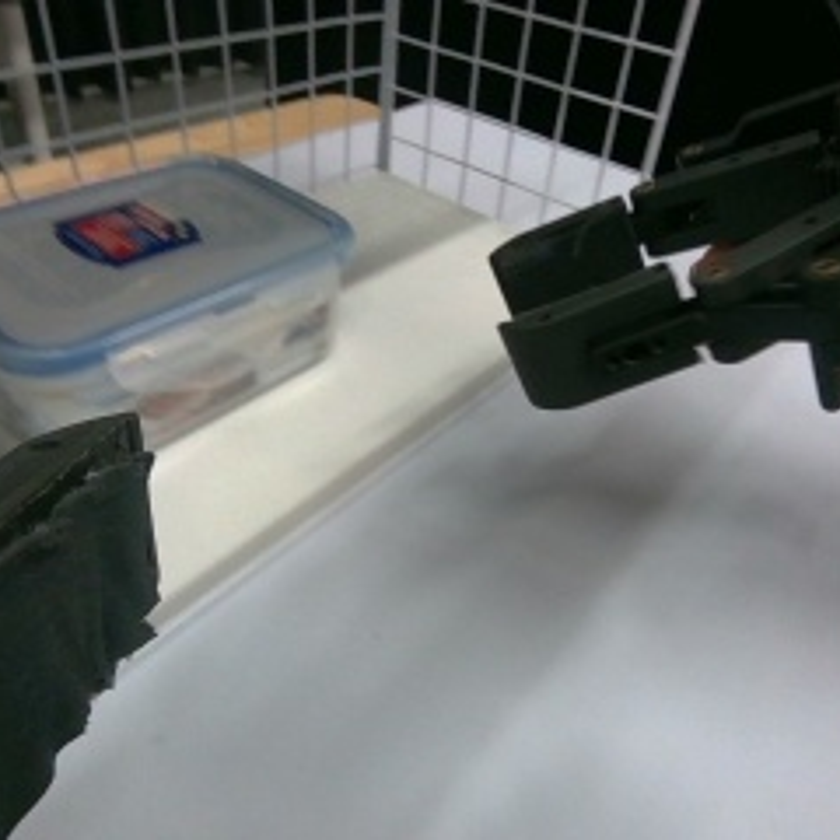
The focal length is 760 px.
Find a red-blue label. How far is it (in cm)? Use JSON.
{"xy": [127, 232], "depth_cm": 24.0}
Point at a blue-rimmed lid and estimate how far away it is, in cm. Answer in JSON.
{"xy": [68, 271], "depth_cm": 22.1}
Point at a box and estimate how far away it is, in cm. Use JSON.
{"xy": [134, 292], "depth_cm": 21.8}
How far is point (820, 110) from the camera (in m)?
0.200
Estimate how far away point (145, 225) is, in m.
0.246
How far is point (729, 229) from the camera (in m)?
0.206
